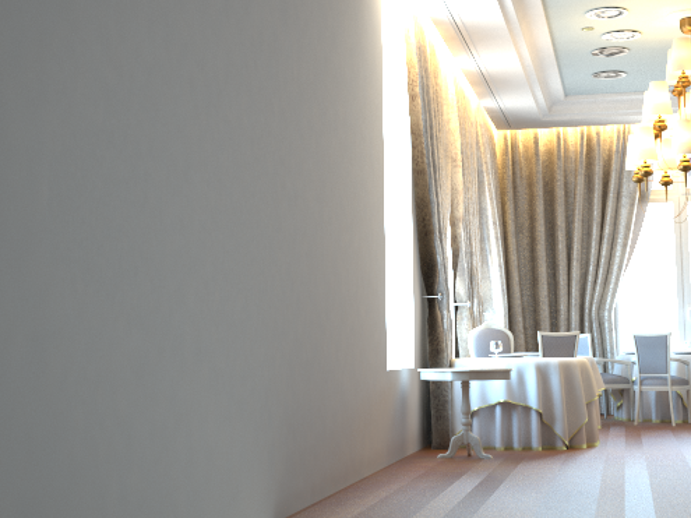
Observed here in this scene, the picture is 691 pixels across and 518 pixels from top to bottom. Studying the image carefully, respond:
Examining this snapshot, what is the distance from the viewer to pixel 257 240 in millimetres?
6673

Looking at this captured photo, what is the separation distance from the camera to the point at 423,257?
11999 mm

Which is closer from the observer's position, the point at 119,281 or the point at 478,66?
the point at 119,281

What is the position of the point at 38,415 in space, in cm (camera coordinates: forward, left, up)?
(413, 102, -52)

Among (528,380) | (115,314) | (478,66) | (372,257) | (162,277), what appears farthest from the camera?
(478,66)

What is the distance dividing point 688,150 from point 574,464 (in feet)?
11.6

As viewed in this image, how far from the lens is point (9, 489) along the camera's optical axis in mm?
3927

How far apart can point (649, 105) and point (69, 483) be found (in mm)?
9309

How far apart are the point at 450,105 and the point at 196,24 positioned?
27.4ft

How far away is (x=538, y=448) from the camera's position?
11564 mm

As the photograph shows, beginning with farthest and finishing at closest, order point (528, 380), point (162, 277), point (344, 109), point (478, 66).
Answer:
point (478, 66) > point (528, 380) > point (344, 109) > point (162, 277)

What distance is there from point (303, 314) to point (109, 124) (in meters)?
3.05

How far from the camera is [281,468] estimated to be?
703cm

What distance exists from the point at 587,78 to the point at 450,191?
3.61m

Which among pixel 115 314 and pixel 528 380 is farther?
pixel 528 380

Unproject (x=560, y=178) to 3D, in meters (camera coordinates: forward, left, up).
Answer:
(17.72, -3.07, 1.16)

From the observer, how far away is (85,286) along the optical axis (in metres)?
4.51

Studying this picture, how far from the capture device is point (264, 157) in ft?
22.5

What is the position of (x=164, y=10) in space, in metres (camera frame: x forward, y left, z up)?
(5.35, 0.79, 1.09)

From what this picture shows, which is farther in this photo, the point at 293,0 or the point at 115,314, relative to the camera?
the point at 293,0

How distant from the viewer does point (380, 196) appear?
33.3 ft

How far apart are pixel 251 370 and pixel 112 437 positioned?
6.04ft

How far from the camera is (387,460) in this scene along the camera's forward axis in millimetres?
10146
